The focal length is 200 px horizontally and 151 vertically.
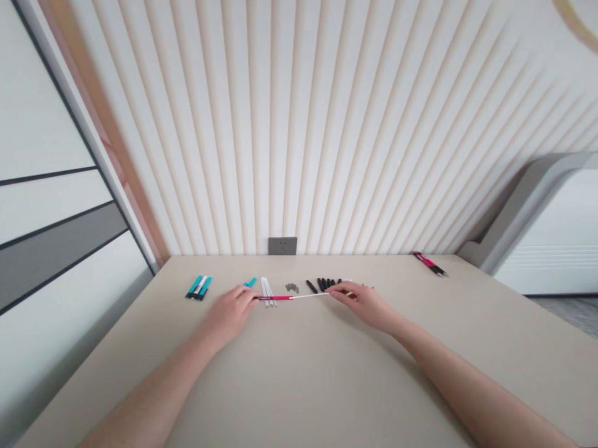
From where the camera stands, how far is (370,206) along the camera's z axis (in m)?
0.583

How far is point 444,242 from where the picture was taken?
735 mm

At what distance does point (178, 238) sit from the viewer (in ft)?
1.807

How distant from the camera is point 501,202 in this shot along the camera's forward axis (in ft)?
2.118

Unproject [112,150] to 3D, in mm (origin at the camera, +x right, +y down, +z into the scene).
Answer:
(-399, -211, 367)

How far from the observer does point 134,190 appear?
43.7 cm

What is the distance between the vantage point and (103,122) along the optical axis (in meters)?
0.336

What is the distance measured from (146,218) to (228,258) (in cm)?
27.9

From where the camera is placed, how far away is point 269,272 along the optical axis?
1.806 feet

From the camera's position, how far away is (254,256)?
63.1 centimetres

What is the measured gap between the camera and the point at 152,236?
53.1 cm

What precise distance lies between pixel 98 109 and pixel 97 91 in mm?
37

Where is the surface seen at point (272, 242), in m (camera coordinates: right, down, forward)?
(-0.083, 0.074, 0.602)

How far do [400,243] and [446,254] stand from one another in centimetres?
20.9

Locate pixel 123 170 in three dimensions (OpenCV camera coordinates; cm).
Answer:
(-40.4, -16.3, 40.0)
